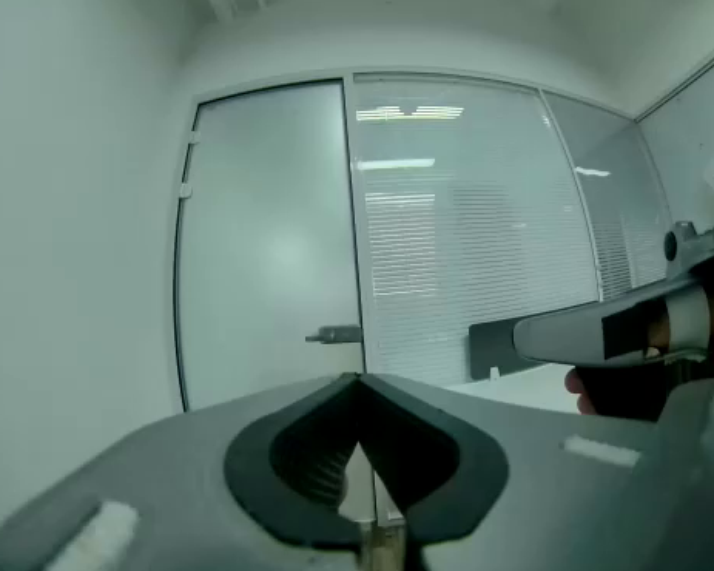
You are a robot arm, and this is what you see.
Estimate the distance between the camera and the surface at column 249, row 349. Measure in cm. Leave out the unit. 90.6
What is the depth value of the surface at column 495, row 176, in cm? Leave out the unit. 97.5
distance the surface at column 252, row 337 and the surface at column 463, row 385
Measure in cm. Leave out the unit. 89.2
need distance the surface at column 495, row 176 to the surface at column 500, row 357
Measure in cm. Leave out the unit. 84.3
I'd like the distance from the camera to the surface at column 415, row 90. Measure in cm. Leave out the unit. 100.5
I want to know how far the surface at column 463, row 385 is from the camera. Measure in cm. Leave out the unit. 89.2
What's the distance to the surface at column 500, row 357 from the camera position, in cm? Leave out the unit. 89.0
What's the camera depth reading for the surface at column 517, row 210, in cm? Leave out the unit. 96.5
